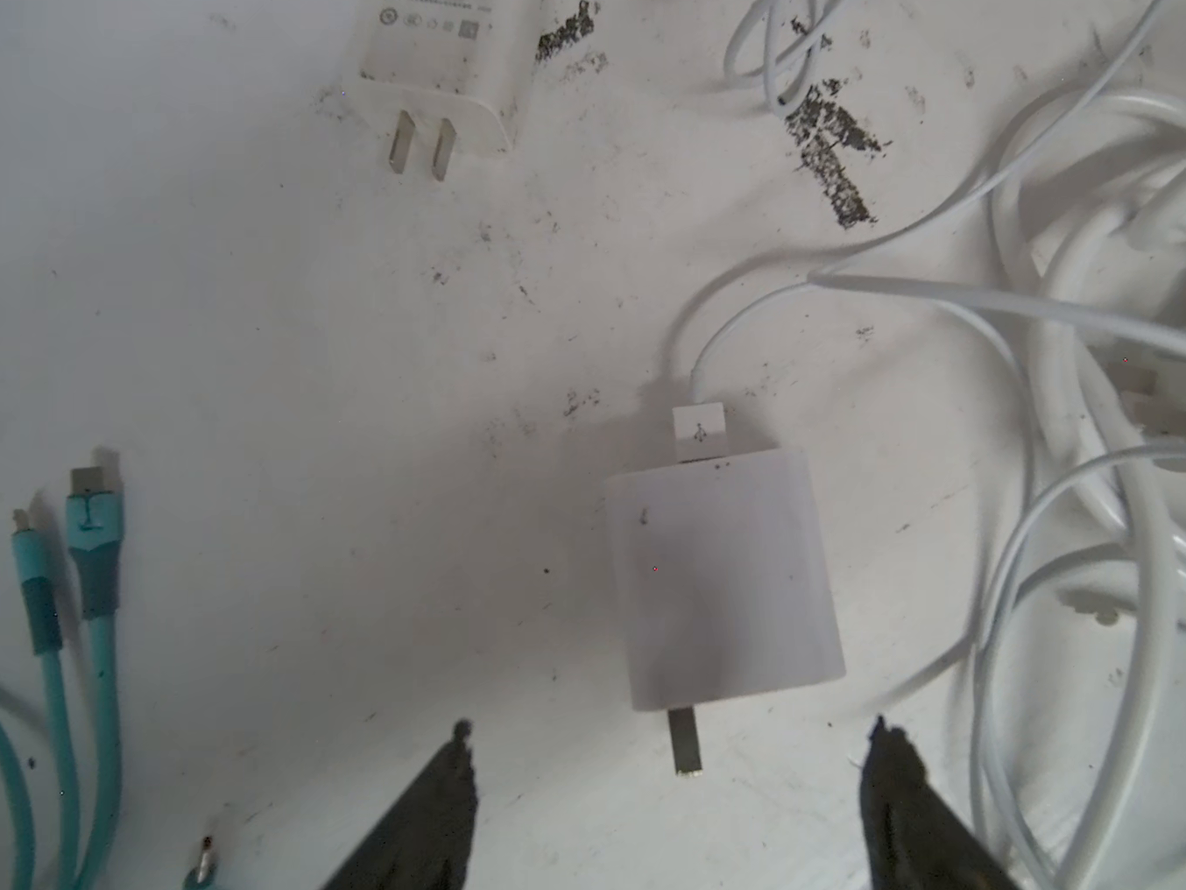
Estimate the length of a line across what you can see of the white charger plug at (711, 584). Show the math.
Actual size ≈ 4.8 cm
Opposite edges: (619, 601), (825, 565)
Size in pixels = √((825 − 619)² + (601 − 565)²) = 209 px
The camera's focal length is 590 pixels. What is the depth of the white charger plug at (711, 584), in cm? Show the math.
Distance from the camera = focal length × actual size / size in pixels = 590 × 4.8 / 209 = 13.6 cm
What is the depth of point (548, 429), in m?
0.17
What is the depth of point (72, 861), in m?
0.15
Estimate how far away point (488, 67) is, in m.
0.16
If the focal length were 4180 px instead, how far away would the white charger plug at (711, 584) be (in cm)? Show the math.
Distance from the camera = focal length × actual size / size in pixels = 4180 × 4.8 / 209 = 96.0 cm
